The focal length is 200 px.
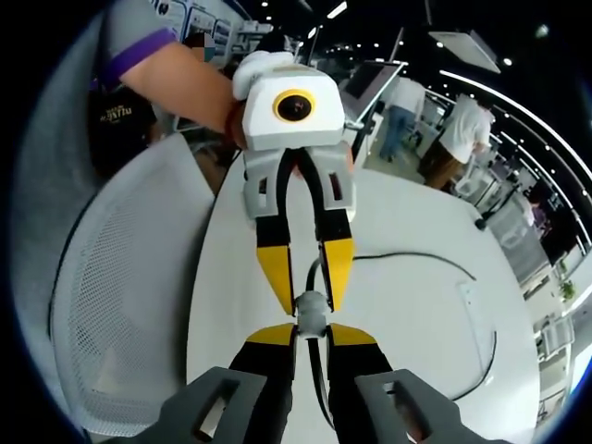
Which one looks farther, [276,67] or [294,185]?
[294,185]

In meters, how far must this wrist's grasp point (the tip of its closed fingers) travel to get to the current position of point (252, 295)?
0.167

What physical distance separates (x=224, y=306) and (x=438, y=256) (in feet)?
1.643

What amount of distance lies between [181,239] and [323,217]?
26.0cm

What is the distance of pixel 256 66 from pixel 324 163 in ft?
0.311

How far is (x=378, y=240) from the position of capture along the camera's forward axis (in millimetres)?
410

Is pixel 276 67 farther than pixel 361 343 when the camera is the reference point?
Yes

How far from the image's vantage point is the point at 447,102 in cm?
300.1

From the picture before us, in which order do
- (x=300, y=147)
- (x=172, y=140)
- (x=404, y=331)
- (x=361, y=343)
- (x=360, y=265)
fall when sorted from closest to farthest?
(x=361, y=343) → (x=300, y=147) → (x=172, y=140) → (x=404, y=331) → (x=360, y=265)

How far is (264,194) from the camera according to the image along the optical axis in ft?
0.453

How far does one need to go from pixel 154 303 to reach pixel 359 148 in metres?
0.775

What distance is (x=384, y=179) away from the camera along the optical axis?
2.021 feet

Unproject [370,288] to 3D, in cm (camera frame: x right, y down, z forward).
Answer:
(11.5, 10.2, 32.3)

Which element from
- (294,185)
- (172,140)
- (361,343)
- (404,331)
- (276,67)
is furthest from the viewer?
(294,185)

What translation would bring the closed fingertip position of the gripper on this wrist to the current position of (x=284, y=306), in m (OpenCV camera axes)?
(-0.017, -0.013, -0.007)

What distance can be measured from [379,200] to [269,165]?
44.4 centimetres

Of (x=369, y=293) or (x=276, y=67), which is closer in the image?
(x=276, y=67)

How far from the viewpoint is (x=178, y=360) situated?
189 millimetres

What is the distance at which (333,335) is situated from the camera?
93 mm

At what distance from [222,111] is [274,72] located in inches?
5.85

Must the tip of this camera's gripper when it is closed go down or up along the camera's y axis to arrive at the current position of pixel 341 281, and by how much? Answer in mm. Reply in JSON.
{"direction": "up", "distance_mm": 29}

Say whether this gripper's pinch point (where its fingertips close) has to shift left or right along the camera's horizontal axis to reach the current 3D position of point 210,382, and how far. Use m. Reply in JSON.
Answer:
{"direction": "left", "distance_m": 0.036}

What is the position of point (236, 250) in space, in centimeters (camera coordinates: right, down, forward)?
(-11.5, 3.3, 31.3)

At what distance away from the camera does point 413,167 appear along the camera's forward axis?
2964 mm

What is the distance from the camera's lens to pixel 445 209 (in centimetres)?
62.3

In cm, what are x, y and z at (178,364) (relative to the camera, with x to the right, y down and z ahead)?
(-17.8, 19.0, 18.4)

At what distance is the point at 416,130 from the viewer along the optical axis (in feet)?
11.391
